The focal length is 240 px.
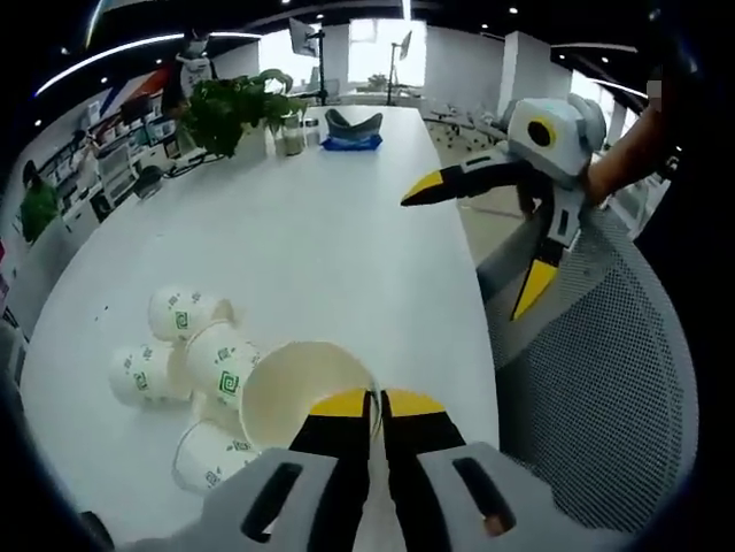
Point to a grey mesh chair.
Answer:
[598,378]

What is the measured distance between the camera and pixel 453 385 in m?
0.206

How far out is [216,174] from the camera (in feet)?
1.893

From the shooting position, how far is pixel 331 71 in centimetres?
385.4

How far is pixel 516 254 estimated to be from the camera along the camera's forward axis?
0.873 feet

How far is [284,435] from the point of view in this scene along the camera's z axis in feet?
0.349

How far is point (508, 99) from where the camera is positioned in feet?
10.437

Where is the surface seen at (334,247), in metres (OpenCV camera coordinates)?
(-0.054, -0.039, 0.336)

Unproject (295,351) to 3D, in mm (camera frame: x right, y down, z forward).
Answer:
(-42, 41, 123)

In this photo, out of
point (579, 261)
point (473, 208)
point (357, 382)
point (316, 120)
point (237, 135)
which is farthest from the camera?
point (473, 208)

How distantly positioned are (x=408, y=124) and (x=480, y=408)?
1123mm

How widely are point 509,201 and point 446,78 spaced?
3501mm

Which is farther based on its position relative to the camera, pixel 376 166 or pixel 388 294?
pixel 376 166

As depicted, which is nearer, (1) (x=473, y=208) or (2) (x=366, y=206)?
(2) (x=366, y=206)

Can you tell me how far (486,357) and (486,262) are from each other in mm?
142

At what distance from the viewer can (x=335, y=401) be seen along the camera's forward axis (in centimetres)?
9.5

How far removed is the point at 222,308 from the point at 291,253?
140 millimetres

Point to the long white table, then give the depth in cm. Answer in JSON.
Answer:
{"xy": [345, 253], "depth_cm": 32.9}

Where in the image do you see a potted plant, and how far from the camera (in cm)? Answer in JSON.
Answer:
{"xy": [237, 110], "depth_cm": 44.7}

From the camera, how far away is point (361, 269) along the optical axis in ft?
1.011
